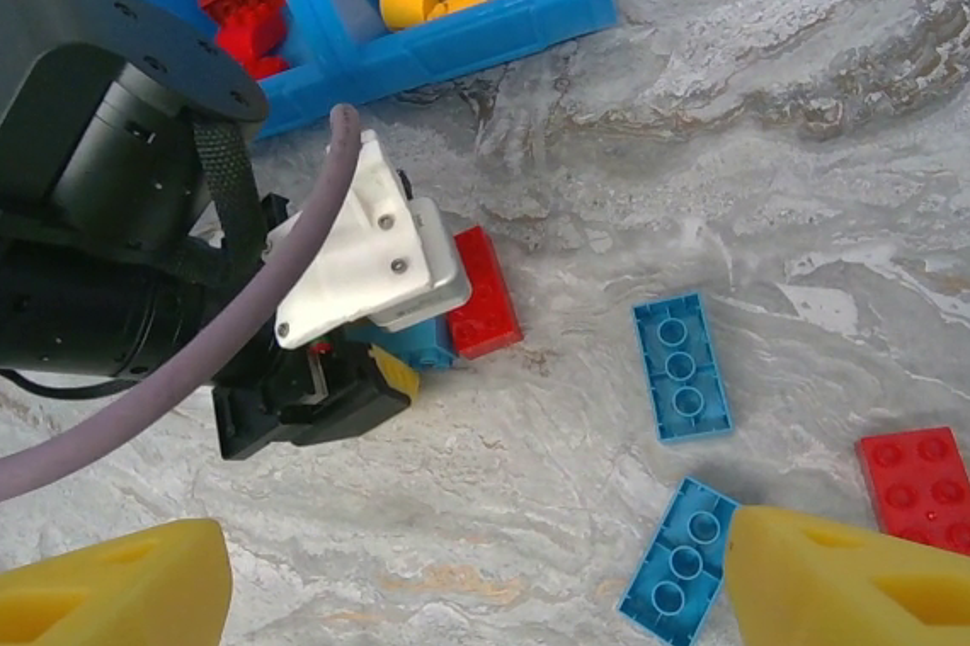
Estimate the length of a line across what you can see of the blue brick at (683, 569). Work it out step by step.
Real span ≈ 6.2 cm
Endpoints: (652, 632), (721, 495)
Apparent span = √((721 − 652)² + (632 − 495)²) = 153 px
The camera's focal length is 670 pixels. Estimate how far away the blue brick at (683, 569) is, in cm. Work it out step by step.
Distance from the camera = focal length × real span / apparent span = 670 × 6.2 / 153 = 27.2 cm
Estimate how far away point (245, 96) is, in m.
0.204
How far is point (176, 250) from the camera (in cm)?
21.6
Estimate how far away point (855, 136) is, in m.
0.319
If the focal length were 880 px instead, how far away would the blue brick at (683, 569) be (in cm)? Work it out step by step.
Distance from the camera = focal length × real span / apparent span = 880 × 6.2 / 153 = 35.7 cm
